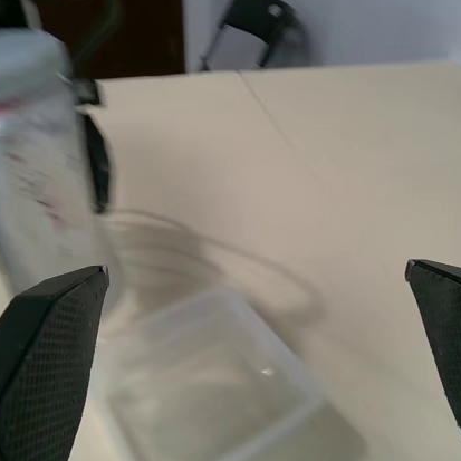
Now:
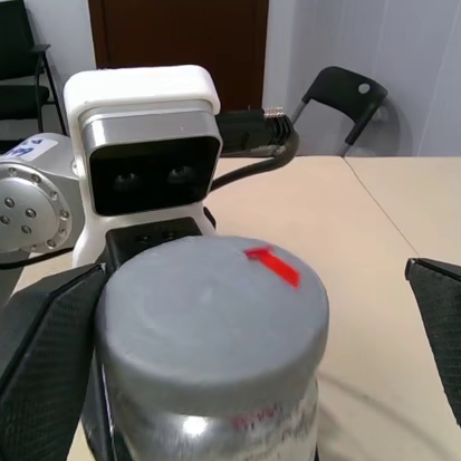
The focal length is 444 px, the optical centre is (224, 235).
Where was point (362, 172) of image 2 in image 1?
[256, 85]
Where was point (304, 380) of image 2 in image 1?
moved
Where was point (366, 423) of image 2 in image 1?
[232, 272]
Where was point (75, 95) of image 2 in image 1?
out of view
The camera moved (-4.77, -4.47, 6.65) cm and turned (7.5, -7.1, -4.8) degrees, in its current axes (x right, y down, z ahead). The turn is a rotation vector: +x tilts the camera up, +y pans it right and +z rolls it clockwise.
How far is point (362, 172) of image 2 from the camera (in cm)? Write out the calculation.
Same point in image 1: (256, 85)
Lens distortion: small
With the camera's turn undone = (256, 85) rotated by (-7.5, 7.1, 4.8) degrees = (320, 151)
Parallax in x = 320 − 362 = -42 px
Pixels from centre = 320 − 224 = 96 px
Depth = (focal length × move right − pixels from centre × move ahead) ÷ parallax = (444 × (-4.77) − 96 × 6.65) ÷ (-42) = (-2117.88 − 638.4) ÷ (-42) = -2756.28 ÷ (-42) = 65.6 cm
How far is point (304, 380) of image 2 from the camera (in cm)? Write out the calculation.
Same point in image 1: it moved, so can't triangulate
Estimated depth ≈ 8.0 cm
